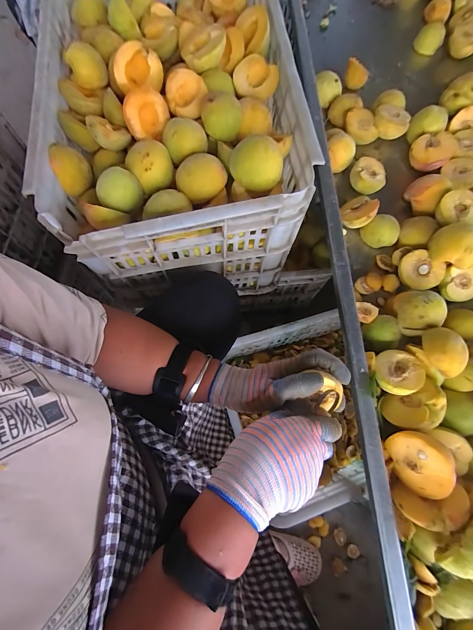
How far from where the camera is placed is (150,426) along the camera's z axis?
0.365m

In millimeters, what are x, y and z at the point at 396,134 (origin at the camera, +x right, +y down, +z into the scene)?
(303, -336, 579)

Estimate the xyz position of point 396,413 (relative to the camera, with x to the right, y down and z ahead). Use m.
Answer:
(0.216, 0.140, 0.369)

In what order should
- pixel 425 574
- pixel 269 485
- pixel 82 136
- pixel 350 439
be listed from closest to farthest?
pixel 269 485 < pixel 425 574 < pixel 82 136 < pixel 350 439

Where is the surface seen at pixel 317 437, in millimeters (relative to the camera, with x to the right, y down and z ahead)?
(80, 126, 265)

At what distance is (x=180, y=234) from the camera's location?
362 mm

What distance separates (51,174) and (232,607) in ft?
1.962

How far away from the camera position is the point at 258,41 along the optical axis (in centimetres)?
46.4

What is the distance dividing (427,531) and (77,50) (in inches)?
31.39

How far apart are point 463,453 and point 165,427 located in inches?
15.00

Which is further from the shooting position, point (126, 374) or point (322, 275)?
point (322, 275)

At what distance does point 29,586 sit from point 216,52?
0.614 meters

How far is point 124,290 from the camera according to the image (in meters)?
0.510

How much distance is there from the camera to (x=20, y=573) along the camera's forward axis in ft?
0.437

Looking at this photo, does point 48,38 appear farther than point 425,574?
Yes

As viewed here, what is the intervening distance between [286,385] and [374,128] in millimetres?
544

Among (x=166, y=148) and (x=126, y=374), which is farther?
(x=166, y=148)

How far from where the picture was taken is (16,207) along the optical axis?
0.463 m

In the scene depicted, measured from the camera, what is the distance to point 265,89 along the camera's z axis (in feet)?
1.457

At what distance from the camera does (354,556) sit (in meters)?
0.651

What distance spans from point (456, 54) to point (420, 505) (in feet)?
3.002

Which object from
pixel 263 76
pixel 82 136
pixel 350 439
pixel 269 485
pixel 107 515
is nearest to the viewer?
pixel 107 515

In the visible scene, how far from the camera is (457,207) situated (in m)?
0.482
